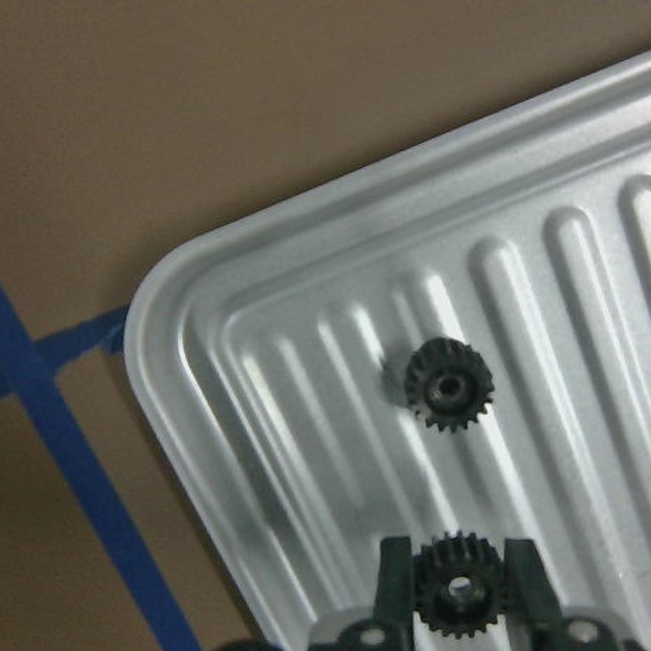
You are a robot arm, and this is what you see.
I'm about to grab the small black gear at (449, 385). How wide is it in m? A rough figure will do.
approximately 0.02 metres
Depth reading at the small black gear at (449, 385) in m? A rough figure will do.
approximately 0.16 metres
